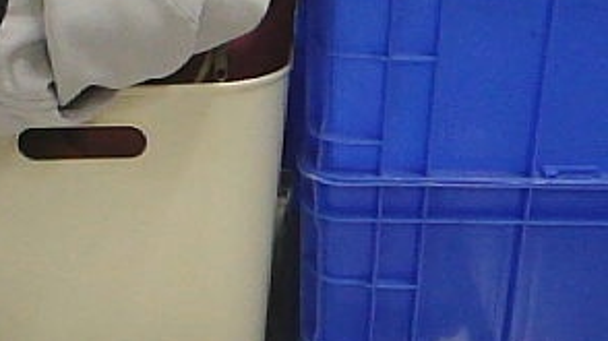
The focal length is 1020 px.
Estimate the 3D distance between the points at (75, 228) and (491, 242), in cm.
26.6
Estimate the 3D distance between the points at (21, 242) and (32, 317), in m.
0.055
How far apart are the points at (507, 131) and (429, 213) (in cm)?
7.1
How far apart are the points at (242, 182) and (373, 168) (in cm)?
8.2
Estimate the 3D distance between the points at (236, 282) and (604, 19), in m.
0.279
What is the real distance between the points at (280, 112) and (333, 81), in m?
0.038
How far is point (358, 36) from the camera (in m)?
0.605
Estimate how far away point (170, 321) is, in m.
0.672
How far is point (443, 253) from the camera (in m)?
0.664
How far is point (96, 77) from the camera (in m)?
0.513
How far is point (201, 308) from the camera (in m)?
0.669
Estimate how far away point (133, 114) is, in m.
0.605
